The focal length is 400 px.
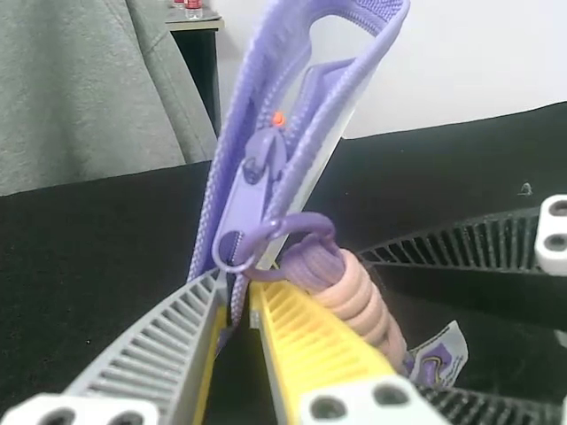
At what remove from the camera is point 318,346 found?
0.092 m

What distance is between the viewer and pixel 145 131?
497 mm

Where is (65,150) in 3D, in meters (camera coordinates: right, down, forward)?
(-0.235, -0.063, 0.458)

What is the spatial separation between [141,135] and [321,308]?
443 mm

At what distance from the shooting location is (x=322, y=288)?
114 millimetres

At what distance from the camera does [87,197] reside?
44.3cm

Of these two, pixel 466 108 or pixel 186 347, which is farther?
pixel 466 108

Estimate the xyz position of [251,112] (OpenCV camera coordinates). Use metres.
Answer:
(-0.006, -0.026, 0.112)

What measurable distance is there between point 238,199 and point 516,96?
0.919m

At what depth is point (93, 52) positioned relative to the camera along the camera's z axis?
1.423ft

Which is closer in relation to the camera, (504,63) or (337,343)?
(337,343)

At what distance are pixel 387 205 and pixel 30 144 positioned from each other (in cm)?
38.7

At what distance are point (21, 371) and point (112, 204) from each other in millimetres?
205

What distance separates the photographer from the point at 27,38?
402 millimetres

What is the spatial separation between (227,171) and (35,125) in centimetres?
40.1

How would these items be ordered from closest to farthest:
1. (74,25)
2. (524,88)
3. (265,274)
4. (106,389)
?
1. (106,389)
2. (265,274)
3. (74,25)
4. (524,88)

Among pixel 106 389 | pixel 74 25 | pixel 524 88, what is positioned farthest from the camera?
pixel 524 88

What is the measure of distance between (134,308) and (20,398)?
0.087 metres

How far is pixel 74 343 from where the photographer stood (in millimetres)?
274

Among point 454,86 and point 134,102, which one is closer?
point 134,102

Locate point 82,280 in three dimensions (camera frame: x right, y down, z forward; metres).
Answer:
(-0.155, 0.060, 0.330)

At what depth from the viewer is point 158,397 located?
79 millimetres

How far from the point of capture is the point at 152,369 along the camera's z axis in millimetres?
86
